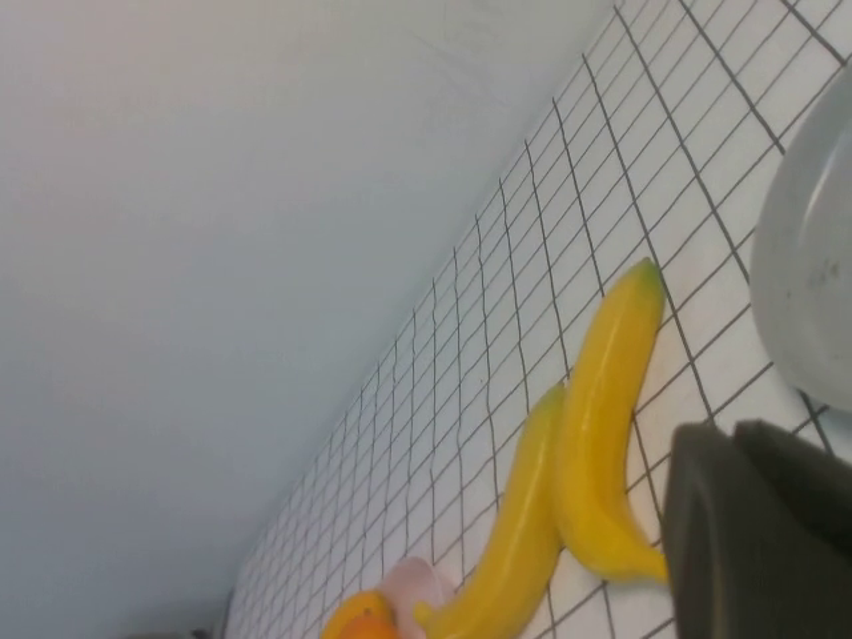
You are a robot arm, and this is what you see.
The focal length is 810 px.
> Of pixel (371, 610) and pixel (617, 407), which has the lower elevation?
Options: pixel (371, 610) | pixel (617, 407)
pixel (617, 407)
